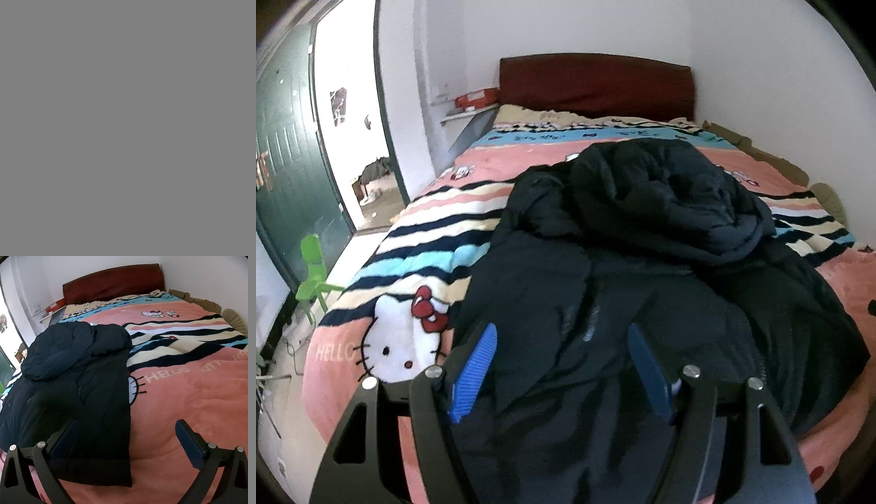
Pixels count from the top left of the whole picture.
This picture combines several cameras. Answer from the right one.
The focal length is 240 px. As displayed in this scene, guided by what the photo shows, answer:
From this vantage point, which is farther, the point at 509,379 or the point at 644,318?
the point at 644,318

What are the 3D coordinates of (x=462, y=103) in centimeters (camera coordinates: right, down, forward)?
(-66.9, -104.7, 122.0)

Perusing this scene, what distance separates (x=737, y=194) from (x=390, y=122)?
1537 mm

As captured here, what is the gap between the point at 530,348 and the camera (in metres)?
0.176

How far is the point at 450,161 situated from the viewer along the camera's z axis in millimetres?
1310

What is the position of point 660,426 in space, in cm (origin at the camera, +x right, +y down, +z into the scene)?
(5.8, 9.9, 10.9)

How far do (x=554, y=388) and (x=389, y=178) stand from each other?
8.867 feet

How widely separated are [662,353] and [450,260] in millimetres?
342

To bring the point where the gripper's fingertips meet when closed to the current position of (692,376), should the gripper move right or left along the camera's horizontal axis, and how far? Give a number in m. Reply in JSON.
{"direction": "right", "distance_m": 0.045}

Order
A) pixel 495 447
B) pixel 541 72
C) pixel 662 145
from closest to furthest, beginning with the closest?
pixel 495 447 < pixel 662 145 < pixel 541 72

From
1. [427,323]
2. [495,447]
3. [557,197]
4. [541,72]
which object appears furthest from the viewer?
[541,72]

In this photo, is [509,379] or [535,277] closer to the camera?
[509,379]

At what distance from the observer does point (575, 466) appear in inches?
3.87

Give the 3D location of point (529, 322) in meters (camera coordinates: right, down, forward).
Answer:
(-0.029, 0.051, 0.196)

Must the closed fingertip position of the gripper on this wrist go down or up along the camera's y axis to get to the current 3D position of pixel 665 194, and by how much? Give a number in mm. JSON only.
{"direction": "up", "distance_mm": 101}

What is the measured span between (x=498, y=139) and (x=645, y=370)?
1263 millimetres

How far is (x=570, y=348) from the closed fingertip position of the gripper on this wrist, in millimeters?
51

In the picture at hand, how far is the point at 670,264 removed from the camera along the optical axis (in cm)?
23.1

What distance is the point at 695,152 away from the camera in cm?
25.3

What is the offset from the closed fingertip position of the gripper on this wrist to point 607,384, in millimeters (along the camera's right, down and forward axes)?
(30, 48, 15)

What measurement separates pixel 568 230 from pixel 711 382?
254 millimetres

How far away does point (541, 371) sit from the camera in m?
0.161

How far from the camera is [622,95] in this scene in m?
1.326

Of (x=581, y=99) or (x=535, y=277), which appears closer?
(x=535, y=277)

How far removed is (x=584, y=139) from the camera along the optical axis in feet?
3.311

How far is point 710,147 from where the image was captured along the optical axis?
0.977m

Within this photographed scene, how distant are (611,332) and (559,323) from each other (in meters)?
0.043
